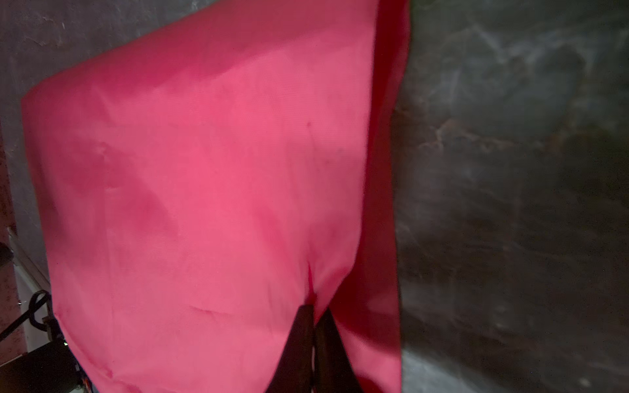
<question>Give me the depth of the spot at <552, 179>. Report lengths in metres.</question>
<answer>0.07 m</answer>
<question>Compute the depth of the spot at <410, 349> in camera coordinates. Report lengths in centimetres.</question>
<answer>10 cm</answer>
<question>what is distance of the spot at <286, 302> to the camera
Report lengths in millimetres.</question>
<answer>108 mm</answer>
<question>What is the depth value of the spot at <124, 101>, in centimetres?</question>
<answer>11 cm</answer>
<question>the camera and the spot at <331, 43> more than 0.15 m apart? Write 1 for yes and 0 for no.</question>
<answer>0</answer>
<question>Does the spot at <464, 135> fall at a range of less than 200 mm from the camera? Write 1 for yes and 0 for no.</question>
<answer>1</answer>
